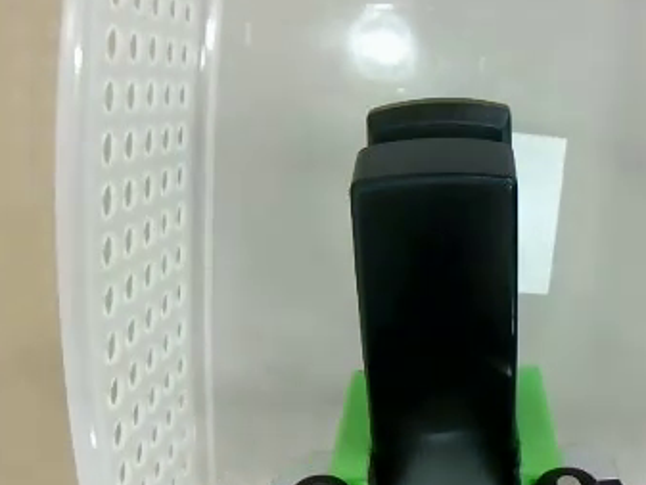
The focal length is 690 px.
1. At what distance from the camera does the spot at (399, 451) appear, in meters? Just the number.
0.120
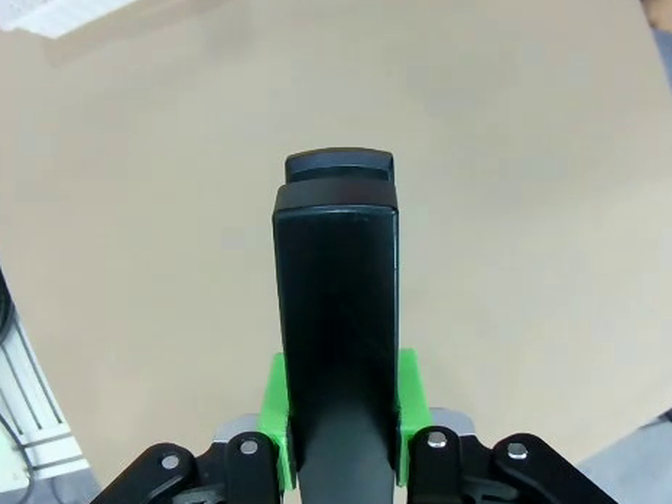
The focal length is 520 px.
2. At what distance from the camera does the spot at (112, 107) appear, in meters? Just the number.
0.357
